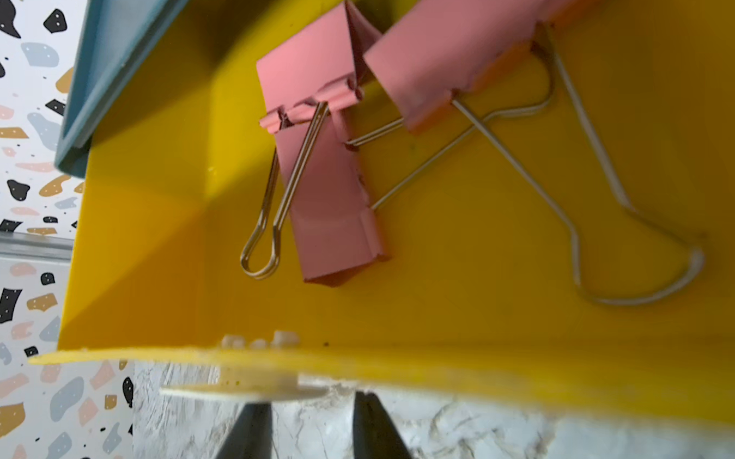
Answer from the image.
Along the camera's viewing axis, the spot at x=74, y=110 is 0.133 m out.
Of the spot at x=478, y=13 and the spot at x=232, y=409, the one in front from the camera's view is the spot at x=478, y=13.
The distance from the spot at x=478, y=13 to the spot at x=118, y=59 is 0.105 m.
